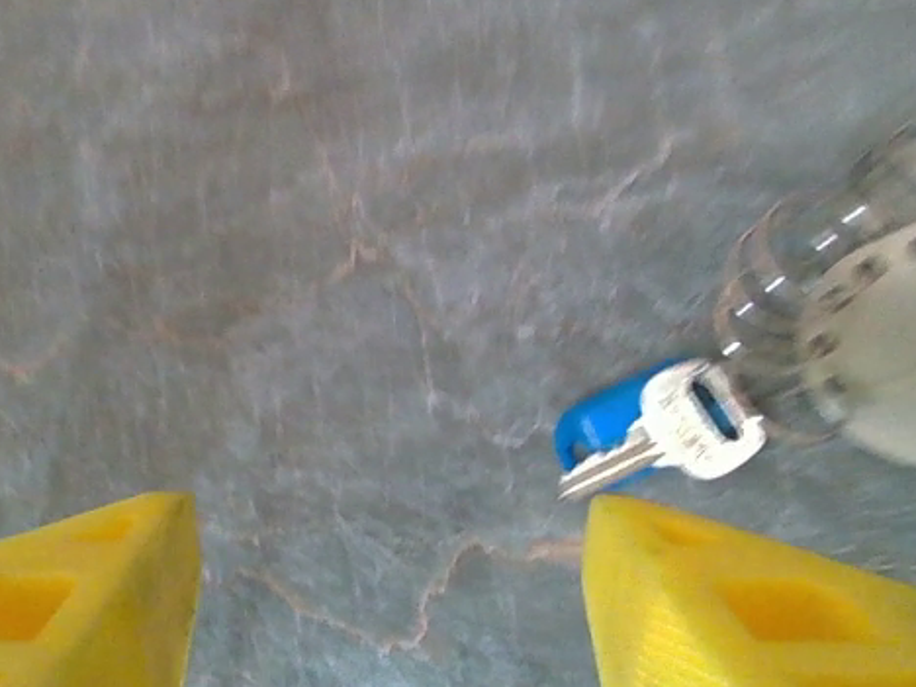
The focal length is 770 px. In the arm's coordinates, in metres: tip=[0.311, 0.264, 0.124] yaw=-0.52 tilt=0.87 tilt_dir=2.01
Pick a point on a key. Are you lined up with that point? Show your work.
Key: at (693, 425)
Going straight down, the gripper lands at: (721, 401)
Offset right in the picture ≈ -0.005 m
Offset up in the picture ≈ -0.005 m
Picture right, in the arm's axes = (cos(yaw), sin(yaw)) = (cos(-0.52), sin(-0.52)) = (0.868, -0.497)
Picture up, in the arm's axes = (-sin(yaw), cos(yaw)) = (0.497, 0.868)
Move = offset right * picture right + offset up * picture up = -0.005 * (0.868, -0.497) + (-0.005) * (0.497, 0.868) = (-0.007, -0.002) m
Target = tip + move = (0.311, 0.264) + (-0.007, -0.002) = (0.304, 0.262) m
Distance to move = sqrt((-0.007)^2 + (-0.002)^2) = 0.007 m
Lined up (within 0.02 m)? 0.007 < 0.02, so yes
